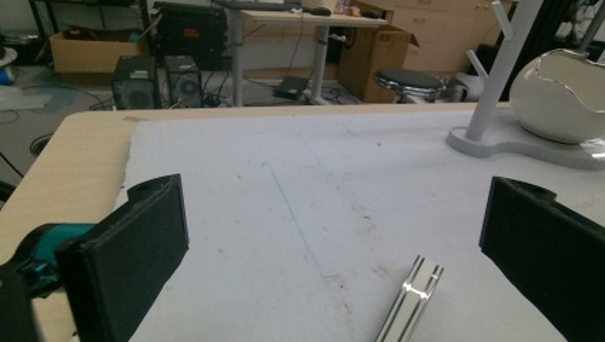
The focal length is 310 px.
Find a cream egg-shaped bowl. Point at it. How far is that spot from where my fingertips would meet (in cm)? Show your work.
Where the fingertips would meet: pixel (328, 191), depth ≈ 11.4 cm
Cream egg-shaped bowl: pixel (557, 89), depth ≈ 37.1 cm
Ahead = object depth - fingertip depth = 37.1 - 11.4 = 25.7 cm
Right of the fingertips ≈ 29.8 cm
Down from the fingertips ≈ -10.7 cm
Total distance = √(ahead² + right² + down²) = √(25.7² + 29.8² + (-10.7)²) = 40.8 cm
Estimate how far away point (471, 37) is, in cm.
293.4
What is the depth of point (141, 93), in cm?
135.0
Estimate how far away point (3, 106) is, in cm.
178.7
